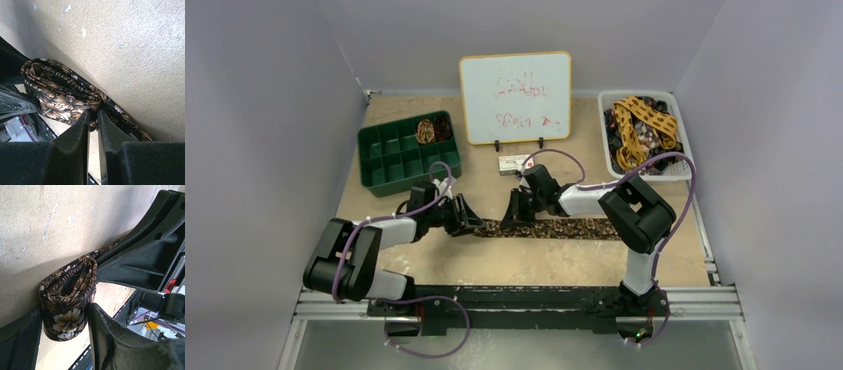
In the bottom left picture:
- fingertip-to-small coil seen at (67,297) distance: 19 mm
